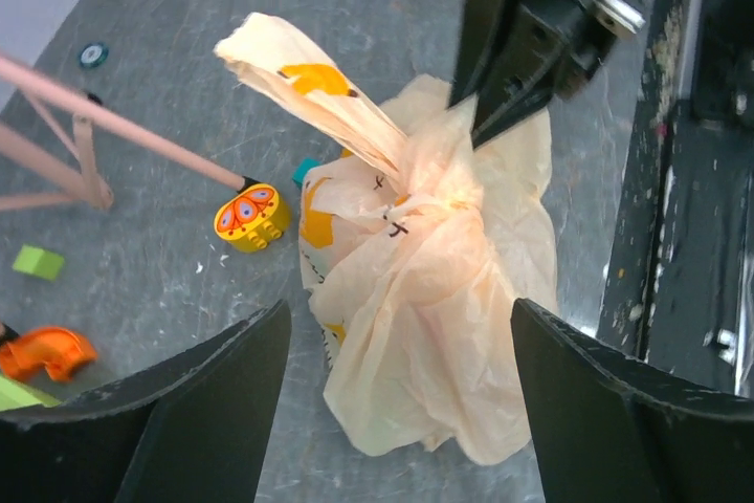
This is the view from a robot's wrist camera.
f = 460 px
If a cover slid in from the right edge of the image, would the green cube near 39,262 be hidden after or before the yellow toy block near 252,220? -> after
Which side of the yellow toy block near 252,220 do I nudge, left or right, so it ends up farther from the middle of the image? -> right
